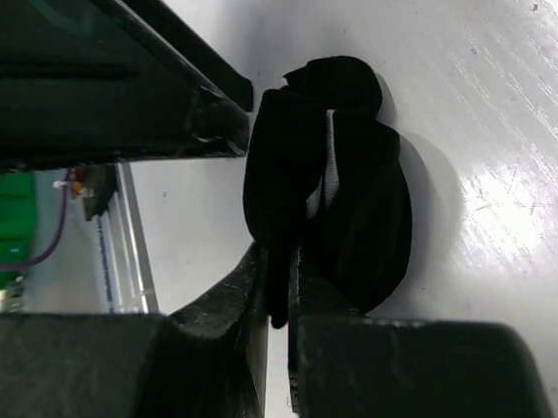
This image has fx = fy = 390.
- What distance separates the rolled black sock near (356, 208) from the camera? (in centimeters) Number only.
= 12.0
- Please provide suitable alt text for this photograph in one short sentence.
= A robotic gripper at a folded black sock on a pale surface.
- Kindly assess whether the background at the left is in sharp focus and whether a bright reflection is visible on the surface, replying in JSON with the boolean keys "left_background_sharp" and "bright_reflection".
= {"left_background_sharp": false, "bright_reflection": true}
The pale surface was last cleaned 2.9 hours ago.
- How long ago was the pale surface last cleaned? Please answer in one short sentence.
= The pale surface was last cleaned 2.9 hours ago.
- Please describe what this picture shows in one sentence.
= A dark gripper is positioned at a folded black fabric item, apparently a sock, with a grey stripe, above a pale, shiny surface, with blurred green and metallic objects at the left.
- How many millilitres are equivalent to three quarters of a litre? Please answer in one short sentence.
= Three quarters of a litre is equivalent to 750 millilitres.
